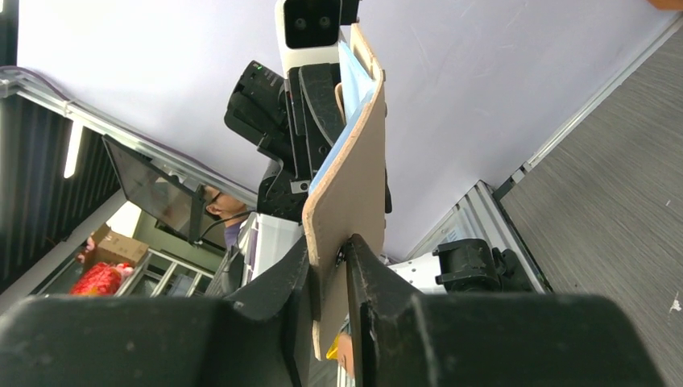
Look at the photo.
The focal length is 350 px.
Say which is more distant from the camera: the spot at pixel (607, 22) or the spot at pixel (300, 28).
spot at pixel (607, 22)
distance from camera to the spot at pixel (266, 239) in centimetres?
42.5
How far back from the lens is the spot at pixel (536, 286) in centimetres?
50.3
